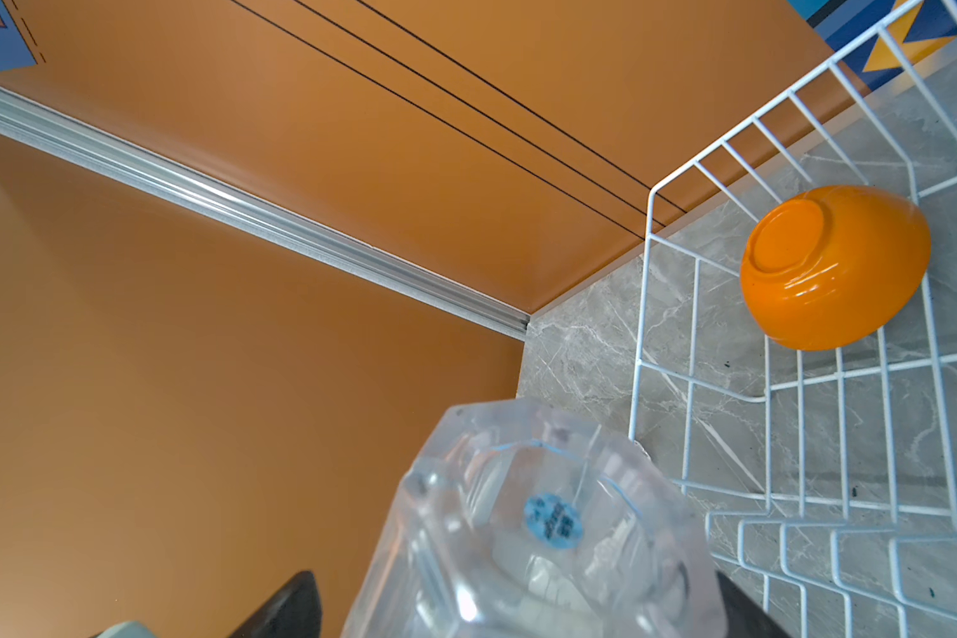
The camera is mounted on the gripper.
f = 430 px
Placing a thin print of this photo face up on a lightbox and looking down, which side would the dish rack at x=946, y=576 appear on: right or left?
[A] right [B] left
[A] right
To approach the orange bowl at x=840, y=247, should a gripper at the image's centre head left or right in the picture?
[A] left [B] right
[B] right
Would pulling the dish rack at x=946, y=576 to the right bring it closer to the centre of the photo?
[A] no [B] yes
[A] no
